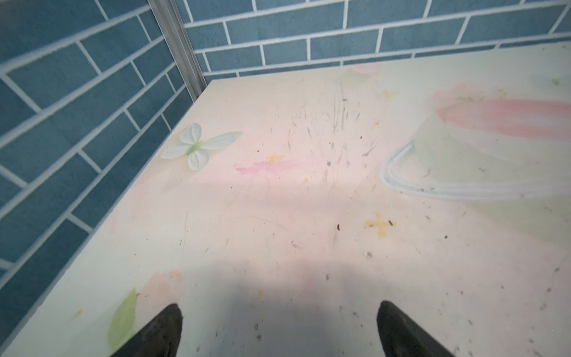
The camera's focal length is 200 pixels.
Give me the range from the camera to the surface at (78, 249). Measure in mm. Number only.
267
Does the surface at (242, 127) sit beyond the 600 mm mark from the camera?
no
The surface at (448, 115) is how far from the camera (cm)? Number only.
24.7
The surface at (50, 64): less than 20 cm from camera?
no
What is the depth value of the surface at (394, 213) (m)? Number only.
0.178
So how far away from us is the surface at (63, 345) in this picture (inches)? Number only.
6.2
